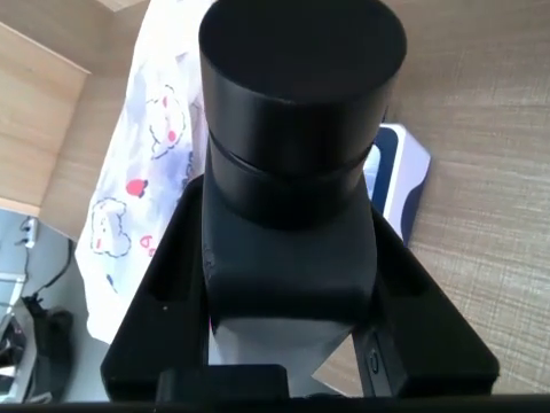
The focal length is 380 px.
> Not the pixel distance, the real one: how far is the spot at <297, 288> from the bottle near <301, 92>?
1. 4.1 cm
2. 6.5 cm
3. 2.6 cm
1
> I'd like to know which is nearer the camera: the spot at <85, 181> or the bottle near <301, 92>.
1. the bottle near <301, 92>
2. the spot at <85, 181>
1
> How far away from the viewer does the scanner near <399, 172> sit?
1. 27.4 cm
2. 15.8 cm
1
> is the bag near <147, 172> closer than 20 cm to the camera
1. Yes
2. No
2
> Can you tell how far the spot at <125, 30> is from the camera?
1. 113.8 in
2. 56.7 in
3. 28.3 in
3
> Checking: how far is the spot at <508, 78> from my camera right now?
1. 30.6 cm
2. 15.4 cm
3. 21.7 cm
1
